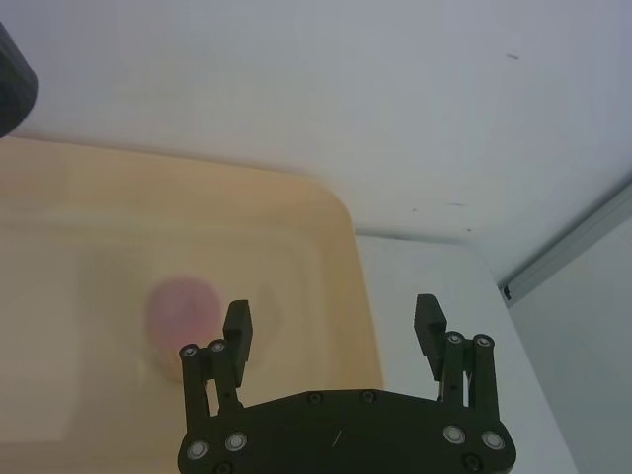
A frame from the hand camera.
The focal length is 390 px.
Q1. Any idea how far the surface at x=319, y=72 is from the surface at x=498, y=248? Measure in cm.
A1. 36.1 cm

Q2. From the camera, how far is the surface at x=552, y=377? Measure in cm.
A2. 50.8 cm

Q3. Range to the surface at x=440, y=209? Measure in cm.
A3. 45.9 cm

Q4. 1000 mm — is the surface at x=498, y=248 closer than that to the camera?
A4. yes

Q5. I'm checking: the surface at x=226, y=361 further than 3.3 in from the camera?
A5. yes

